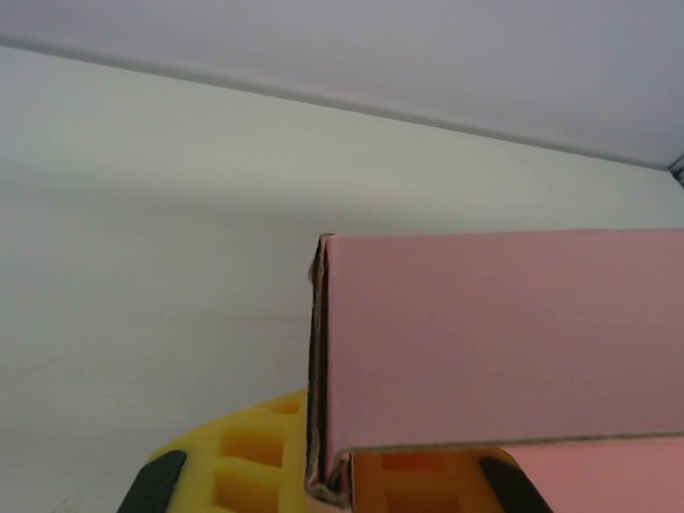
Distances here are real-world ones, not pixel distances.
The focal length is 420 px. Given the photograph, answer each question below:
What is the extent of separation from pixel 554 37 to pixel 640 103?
184mm

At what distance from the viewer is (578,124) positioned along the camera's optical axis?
0.567 meters

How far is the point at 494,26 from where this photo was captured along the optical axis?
448 mm

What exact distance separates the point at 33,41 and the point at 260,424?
495 mm

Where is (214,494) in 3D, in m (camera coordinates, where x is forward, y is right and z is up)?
(0.055, -0.017, -0.032)

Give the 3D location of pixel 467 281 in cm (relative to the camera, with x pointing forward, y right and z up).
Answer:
(8.2, 2.5, -0.5)

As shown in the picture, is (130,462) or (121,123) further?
(121,123)

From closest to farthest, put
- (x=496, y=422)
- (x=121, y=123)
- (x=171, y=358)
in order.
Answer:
(x=496, y=422), (x=171, y=358), (x=121, y=123)

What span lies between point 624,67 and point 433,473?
610 millimetres

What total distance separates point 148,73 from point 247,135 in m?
0.147

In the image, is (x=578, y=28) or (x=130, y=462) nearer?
(x=130, y=462)

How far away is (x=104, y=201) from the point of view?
313mm

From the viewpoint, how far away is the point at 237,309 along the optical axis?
291 mm

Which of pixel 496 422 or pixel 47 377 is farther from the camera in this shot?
pixel 47 377

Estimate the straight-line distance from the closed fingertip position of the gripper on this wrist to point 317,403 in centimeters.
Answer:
3.1

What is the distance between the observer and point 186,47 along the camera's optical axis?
433 millimetres

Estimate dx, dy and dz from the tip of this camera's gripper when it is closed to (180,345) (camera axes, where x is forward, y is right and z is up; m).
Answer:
(0.172, -0.103, -0.022)

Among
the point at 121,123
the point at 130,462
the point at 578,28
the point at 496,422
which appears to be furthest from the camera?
the point at 578,28

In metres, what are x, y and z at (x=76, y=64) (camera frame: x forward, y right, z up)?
(0.395, -0.250, 0.182)

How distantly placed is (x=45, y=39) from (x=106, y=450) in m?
0.400

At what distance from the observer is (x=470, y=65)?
48.3 centimetres

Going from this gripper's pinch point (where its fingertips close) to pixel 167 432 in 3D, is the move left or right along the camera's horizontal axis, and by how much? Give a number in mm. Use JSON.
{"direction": "left", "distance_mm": 98}

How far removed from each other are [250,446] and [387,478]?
2.4 centimetres

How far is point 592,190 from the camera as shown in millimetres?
525

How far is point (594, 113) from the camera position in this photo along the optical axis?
554 millimetres

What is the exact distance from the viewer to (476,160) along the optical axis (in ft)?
1.600

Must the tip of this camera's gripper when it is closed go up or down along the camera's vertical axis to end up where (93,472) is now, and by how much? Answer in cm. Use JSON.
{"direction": "down", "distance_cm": 7.7}
